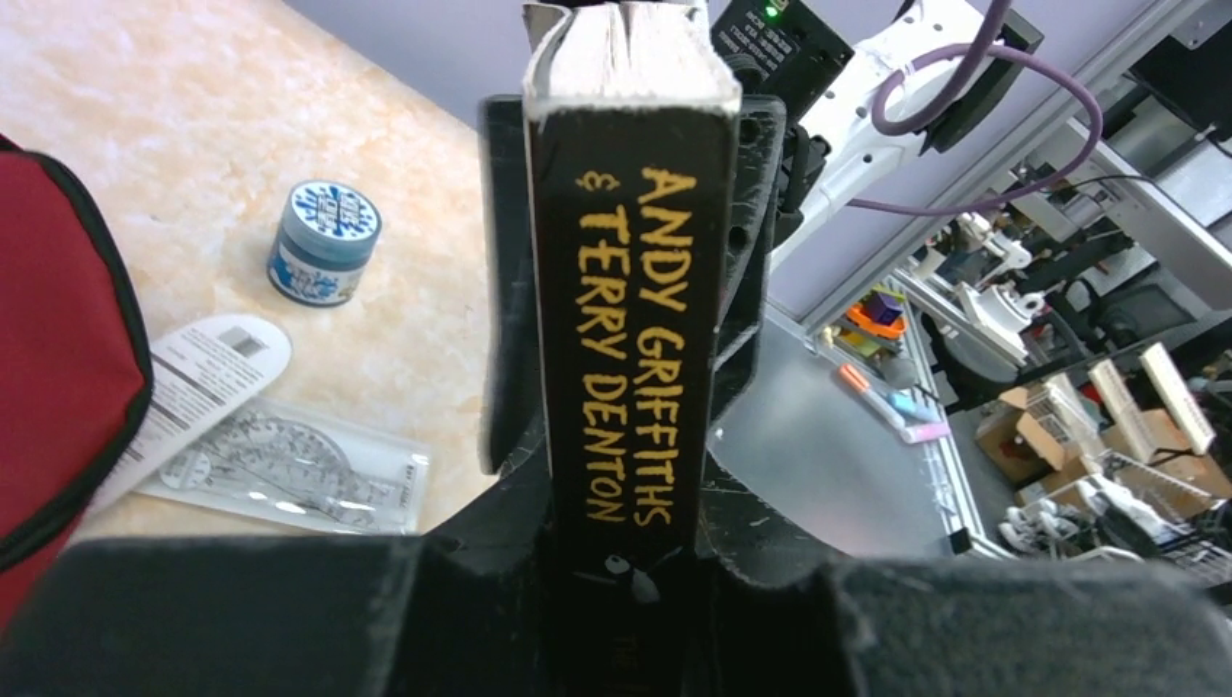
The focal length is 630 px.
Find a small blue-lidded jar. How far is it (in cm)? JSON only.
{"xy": [331, 218], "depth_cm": 44.1}
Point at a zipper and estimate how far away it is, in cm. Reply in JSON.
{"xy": [39, 529], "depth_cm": 24.4}
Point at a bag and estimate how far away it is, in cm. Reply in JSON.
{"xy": [74, 347], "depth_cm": 27.9}
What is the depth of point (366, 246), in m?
0.453
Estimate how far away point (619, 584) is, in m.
0.087
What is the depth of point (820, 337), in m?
0.914
